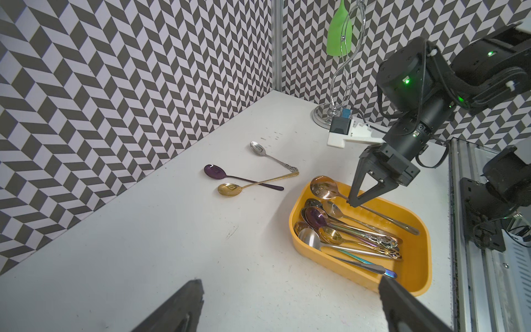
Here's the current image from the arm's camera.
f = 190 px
Operator: Measure the sideways offset of the purple spoon at (213, 172) from the jaws.
[A] right by 16.6 centimetres
[B] left by 16.6 centimetres
Robot: B
Operator: Measure the sideways offset of the storage box at (426, 258) from the jaws.
[A] right by 24.6 centimetres
[B] left by 24.6 centimetres
Robot: A
Operator: Measure the sideways offset of the gold spoon at (228, 190) from the jaws.
[A] right by 11.8 centimetres
[B] left by 11.8 centimetres
Robot: B
Operator: Measure the sideways offset of the copper spoon at (323, 186) from the jaws.
[A] left by 10.1 centimetres
[B] right by 10.1 centimetres
Robot: B
Operator: How much farther forward along the gripper's axis is the gold spoon at (228, 190) than the fingertips?
[A] 118.3 centimetres
[B] 16.7 centimetres
[C] 32.1 centimetres
[D] 61.6 centimetres
Robot: C
Operator: Is the storage box at (426, 258) still farther away than 30 centimetres along the line the tool tip is pointing?
[A] No
[B] Yes
Robot: A
Operator: how far ahead along the gripper direction is the copper spoon at (323, 186)
[A] 29.3 centimetres
[B] 3.2 centimetres
[C] 6.7 centimetres
[D] 14.0 centimetres
Robot: A
